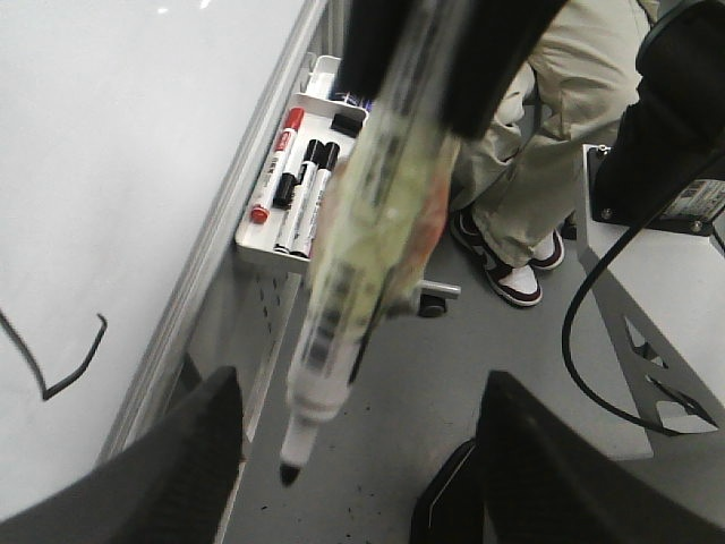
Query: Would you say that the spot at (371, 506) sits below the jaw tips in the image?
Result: Yes.
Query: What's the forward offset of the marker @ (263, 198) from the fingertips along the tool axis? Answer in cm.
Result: 41 centimeters from the fingertips.
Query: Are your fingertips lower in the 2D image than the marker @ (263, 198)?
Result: Yes.
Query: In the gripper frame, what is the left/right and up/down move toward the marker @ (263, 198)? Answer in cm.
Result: Move 9 centimeters left and 7 centimeters down.
